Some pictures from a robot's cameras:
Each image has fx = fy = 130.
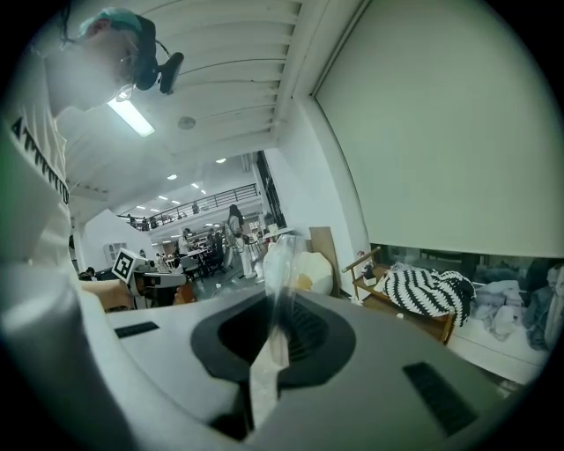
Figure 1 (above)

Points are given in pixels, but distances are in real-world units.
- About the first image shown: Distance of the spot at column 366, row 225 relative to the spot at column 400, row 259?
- 2.4ft.
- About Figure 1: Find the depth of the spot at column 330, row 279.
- 5.2ft.
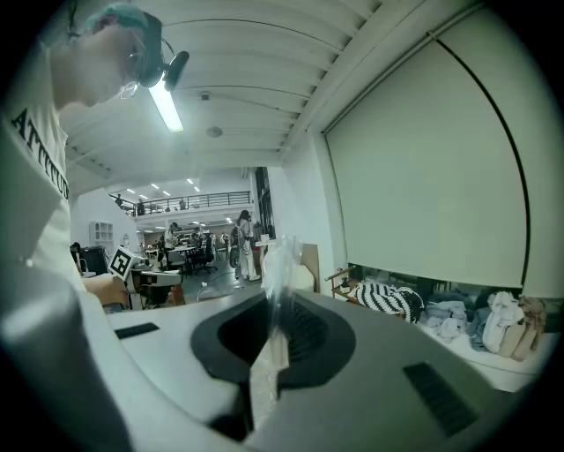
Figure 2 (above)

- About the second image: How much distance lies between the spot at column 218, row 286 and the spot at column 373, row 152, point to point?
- 11.0ft.
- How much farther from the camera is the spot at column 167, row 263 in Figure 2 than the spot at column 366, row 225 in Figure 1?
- 5.1ft.
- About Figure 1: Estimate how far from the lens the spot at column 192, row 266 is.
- 10.1ft.
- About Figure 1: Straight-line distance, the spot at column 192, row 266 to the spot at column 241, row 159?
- 13.5ft.
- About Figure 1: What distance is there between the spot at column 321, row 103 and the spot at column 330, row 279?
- 7.1ft.
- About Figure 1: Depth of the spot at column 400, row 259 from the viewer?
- 4.3ft.
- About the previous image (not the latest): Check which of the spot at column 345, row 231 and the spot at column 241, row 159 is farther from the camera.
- The spot at column 241, row 159.
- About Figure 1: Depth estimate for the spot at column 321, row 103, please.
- 4.0ft.
